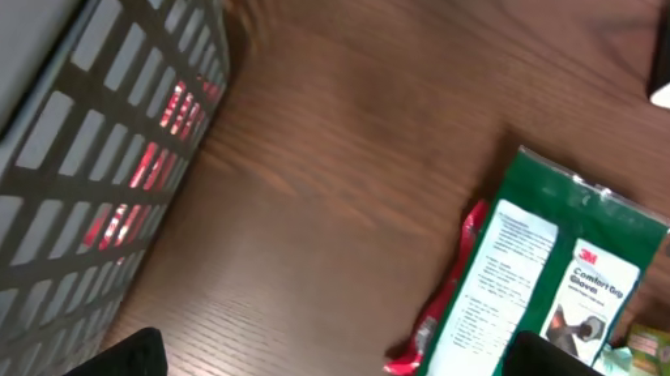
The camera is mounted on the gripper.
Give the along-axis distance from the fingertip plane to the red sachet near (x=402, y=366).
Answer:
7.4 inches in the pointing direction.
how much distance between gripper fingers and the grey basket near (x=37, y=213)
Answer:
4.7 inches, roughly.
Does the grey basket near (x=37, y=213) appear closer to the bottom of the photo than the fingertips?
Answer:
No.
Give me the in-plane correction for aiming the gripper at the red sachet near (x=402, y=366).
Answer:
2.3 inches to the right and 8.2 inches down should do it.
